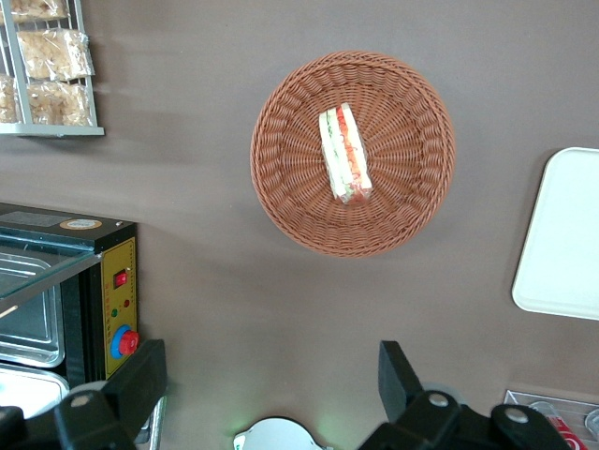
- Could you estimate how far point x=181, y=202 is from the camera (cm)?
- 63.3 cm.
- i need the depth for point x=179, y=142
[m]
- 0.606 m.
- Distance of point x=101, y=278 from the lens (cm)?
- 56.0 cm.
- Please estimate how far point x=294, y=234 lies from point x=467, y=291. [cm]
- 31.0 cm.
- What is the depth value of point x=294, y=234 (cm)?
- 56.3 cm.
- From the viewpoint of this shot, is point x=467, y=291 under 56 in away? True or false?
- True.
